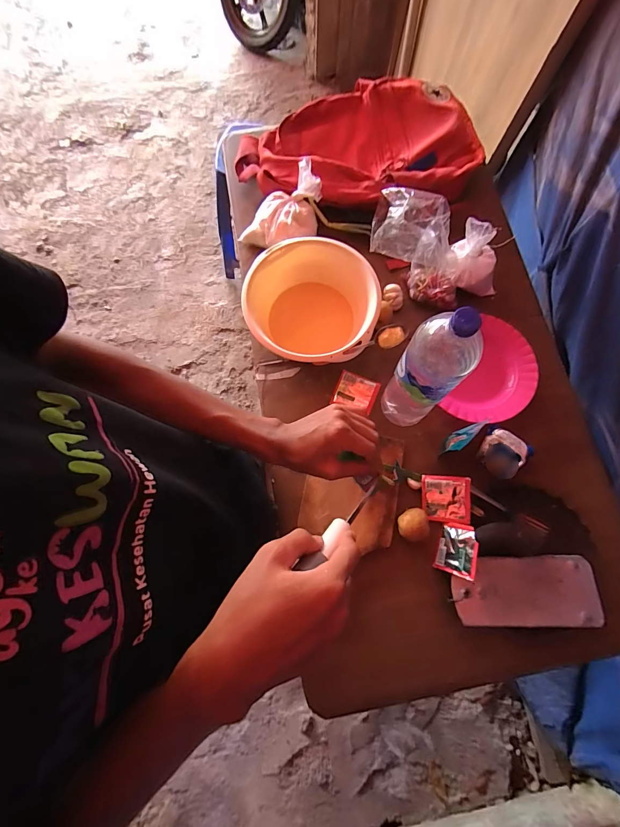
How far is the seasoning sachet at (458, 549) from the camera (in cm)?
58.7
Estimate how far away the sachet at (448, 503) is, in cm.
61.7
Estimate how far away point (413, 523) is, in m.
0.600
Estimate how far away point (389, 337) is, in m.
0.619
